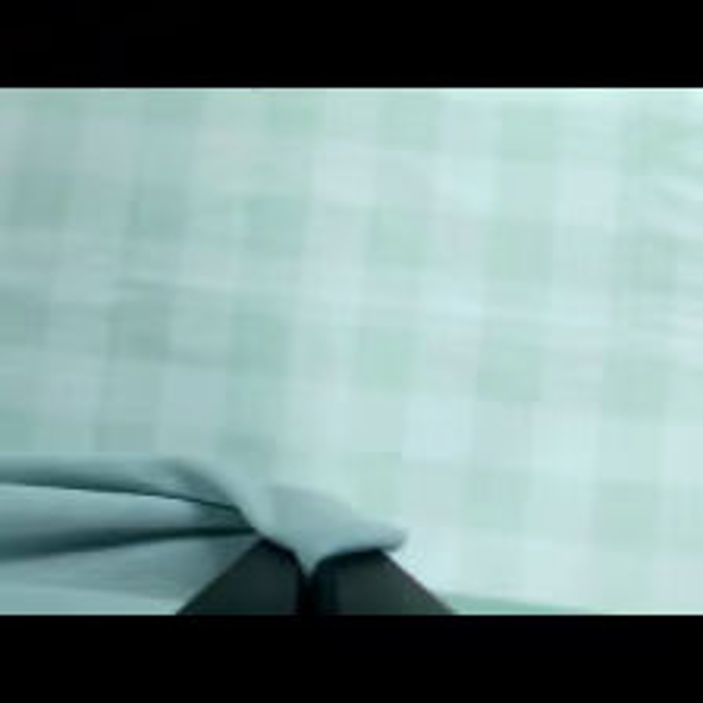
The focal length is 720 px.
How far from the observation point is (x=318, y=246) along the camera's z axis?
1.380 feet

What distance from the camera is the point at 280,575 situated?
149mm

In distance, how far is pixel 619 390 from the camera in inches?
16.23

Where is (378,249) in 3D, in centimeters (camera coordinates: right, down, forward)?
(4.3, -8.3, 42.1)

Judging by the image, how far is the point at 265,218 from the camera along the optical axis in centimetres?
42.2

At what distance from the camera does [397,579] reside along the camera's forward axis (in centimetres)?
14.8

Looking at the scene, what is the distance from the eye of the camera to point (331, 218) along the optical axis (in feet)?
1.387

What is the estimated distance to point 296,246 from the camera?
1.379ft

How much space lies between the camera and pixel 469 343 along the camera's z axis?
41.5cm

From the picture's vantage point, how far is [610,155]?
0.430 metres
